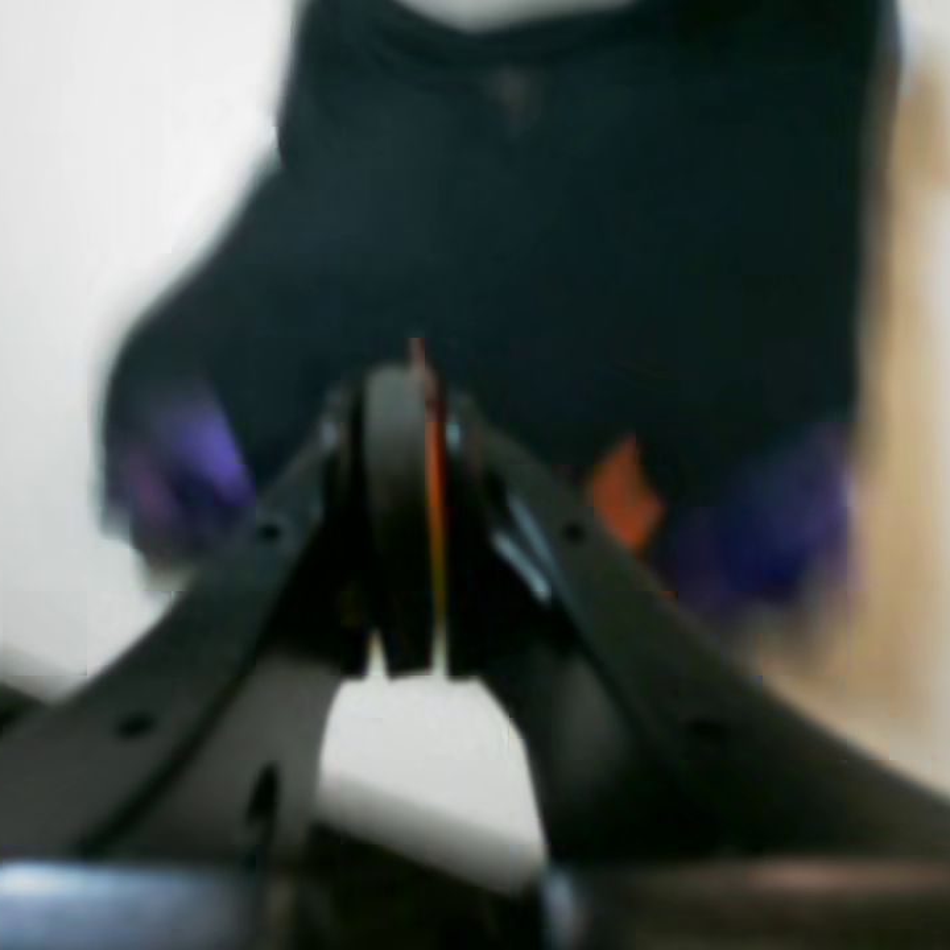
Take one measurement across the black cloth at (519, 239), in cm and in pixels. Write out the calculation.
Real size ≈ 21.4 cm
Endpoints: (230, 226), (862, 256)
Size in pixels = √((862 - 230)² + (256 - 226)²) = 633 px
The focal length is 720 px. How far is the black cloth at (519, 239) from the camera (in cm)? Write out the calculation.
Depth = focal length × real size / size in pixels = 720 × 21.4 / 633 = 24.3 cm
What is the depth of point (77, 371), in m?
0.272
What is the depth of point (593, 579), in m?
0.075
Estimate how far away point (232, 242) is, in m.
0.272
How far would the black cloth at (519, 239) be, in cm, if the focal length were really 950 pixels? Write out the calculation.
Depth = focal length × real size / size in pixels = 950 × 21.4 / 633 = 32.1 cm
